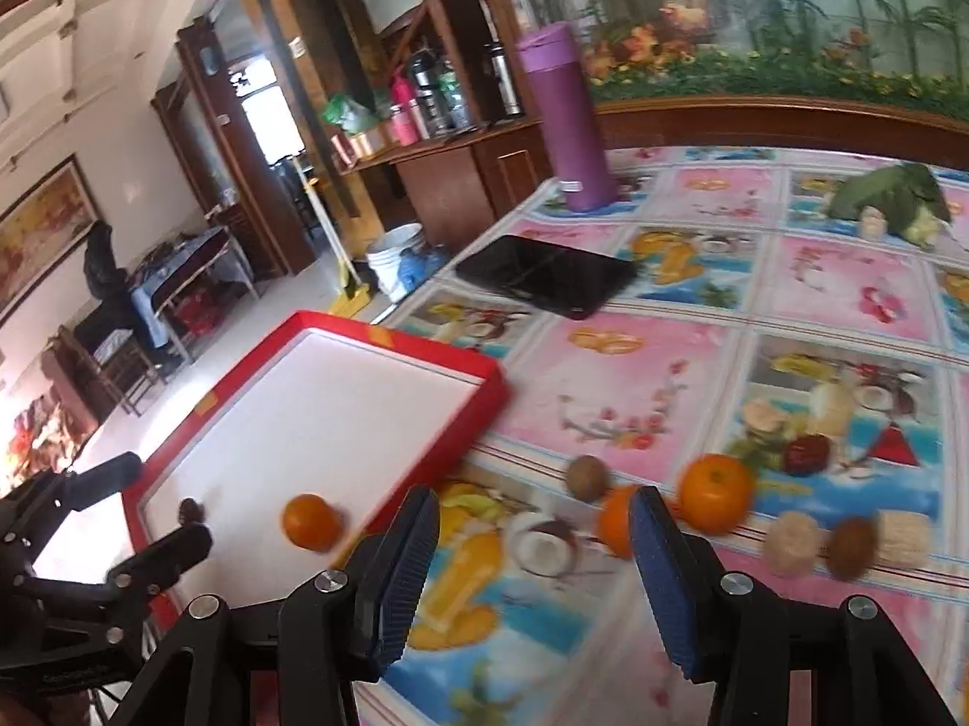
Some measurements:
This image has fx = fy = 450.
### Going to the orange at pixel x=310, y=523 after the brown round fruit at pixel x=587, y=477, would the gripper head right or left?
left

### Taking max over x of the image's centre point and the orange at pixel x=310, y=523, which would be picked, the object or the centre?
the centre

